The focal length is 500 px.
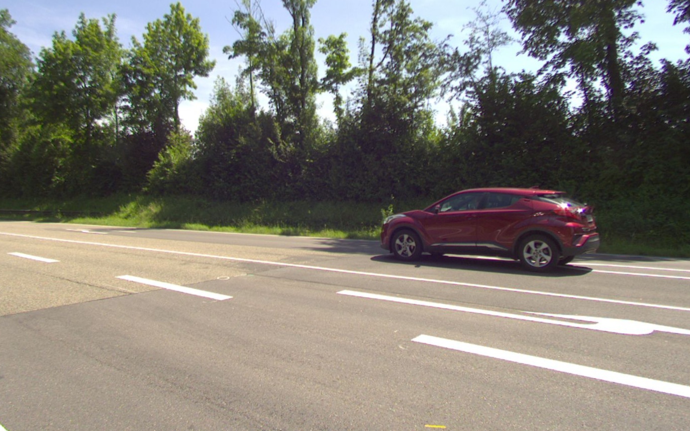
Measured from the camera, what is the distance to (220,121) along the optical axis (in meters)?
28.4

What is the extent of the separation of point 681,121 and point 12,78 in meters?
52.9

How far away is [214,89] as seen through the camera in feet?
100

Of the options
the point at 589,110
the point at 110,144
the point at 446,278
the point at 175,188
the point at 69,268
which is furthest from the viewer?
the point at 110,144

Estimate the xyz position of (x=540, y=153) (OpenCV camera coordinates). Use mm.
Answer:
(7094, -2211, 19135)

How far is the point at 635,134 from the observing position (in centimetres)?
1771

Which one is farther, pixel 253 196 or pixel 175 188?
pixel 175 188

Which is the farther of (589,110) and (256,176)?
(256,176)

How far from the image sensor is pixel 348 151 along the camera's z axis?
23.3 m

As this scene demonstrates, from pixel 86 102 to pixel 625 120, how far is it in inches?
1312

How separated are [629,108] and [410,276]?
12469 mm

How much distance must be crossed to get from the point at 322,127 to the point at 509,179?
1154 cm

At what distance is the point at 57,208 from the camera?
34.5m

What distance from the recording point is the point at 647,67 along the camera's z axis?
19.1 m

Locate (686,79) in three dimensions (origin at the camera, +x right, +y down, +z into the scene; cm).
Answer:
(1076, -422, 1692)

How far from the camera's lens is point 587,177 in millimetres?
18417

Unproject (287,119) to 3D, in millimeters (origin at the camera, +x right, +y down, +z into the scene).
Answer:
(-3287, -5310, 28020)

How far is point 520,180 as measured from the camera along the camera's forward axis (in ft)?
63.1

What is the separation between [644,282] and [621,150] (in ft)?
34.6

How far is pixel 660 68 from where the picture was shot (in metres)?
19.3

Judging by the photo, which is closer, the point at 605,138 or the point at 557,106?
the point at 605,138

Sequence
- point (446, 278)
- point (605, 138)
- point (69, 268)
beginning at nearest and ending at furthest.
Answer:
point (446, 278) → point (69, 268) → point (605, 138)

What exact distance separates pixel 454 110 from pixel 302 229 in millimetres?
9098
